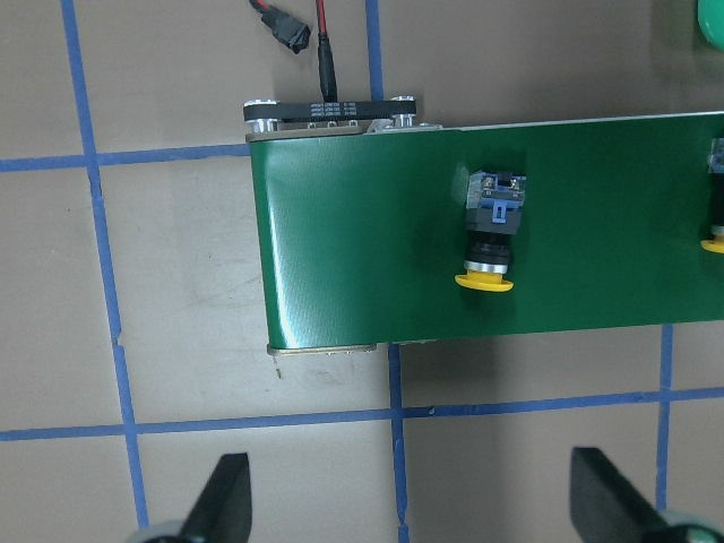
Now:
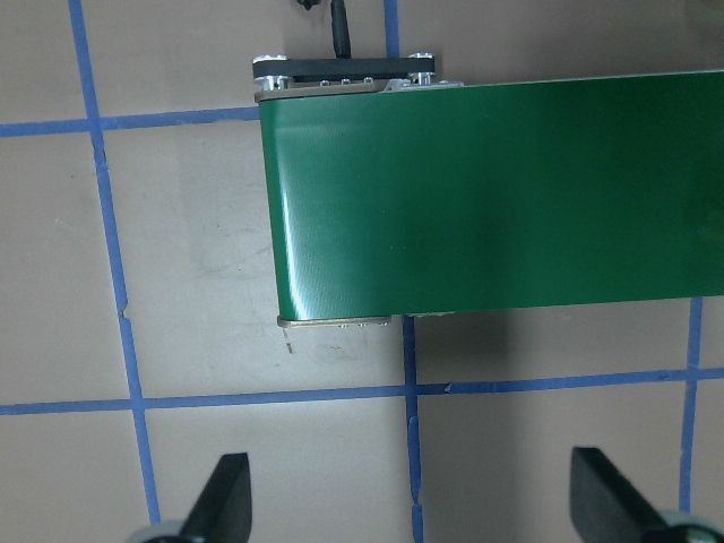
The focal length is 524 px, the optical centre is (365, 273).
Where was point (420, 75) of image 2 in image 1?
[402, 117]
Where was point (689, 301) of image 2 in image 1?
[660, 327]
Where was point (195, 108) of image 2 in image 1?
[188, 144]
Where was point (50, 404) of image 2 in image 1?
[43, 430]
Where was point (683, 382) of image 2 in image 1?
[657, 404]
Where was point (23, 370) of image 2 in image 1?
[17, 397]
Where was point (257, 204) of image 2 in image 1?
[248, 235]
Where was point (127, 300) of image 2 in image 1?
[120, 328]
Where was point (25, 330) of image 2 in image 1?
[20, 358]
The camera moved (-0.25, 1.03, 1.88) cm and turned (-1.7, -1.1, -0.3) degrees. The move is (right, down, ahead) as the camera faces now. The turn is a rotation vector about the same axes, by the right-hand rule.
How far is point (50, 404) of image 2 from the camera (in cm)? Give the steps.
Match in image 1: (43, 430)
Lens distortion: small
Corrected for the turn = (43, 430) rotated by (1.7, 1.1, 0.3) degrees = (59, 410)
Shift in x = 59 − 50 = 9 px, too small to triangulate
Depth by eye ≈ 46.2 cm
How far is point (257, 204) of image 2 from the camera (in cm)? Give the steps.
Match in image 1: (248, 235)
Lens distortion: small
Corrected for the turn = (248, 235) rotated by (1.7, 1.1, 0.3) degrees = (258, 219)
Shift in y = 219 − 204 = 15 px
Pixels from centre = 219 − 273 = -54 px
Depth = (focal length × move down − pixels from centre × move ahead) ÷ shift = (524 × 1.03 − (-54) × 1.88) ÷ 15 = (539.72 − (-101.52)) ÷ 15 = 641.24 ÷ 15 = 42.7 cm
